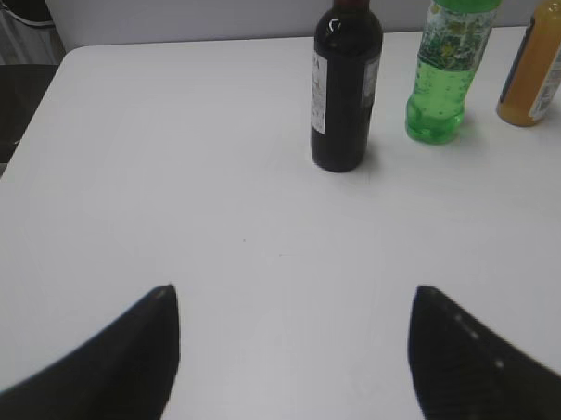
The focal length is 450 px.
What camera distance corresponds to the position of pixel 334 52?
371mm

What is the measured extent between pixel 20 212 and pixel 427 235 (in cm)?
37.6

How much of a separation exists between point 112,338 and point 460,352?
6.8cm

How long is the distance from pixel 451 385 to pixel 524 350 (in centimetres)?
29.3

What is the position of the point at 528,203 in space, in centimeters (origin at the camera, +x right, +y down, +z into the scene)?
(23.7, -0.6, 43.6)

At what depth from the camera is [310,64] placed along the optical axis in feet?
1.98

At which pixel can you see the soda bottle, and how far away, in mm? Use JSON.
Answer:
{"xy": [444, 73], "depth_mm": 436}

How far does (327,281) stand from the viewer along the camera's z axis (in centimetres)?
38.0

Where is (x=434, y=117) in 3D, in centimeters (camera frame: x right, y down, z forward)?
(16.0, -9.7, 47.3)

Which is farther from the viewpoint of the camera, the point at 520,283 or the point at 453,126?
the point at 453,126

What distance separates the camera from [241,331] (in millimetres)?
352

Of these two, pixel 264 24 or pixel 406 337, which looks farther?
pixel 264 24

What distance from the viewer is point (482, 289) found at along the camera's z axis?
37.4 cm

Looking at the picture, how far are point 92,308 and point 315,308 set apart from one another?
0.579 ft

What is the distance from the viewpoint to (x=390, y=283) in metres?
0.38

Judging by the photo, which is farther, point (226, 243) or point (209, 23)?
point (209, 23)

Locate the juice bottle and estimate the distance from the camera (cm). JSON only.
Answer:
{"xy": [537, 68], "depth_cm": 45.5}

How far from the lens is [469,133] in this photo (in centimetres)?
50.7

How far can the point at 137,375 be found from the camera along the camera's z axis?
0.09 metres
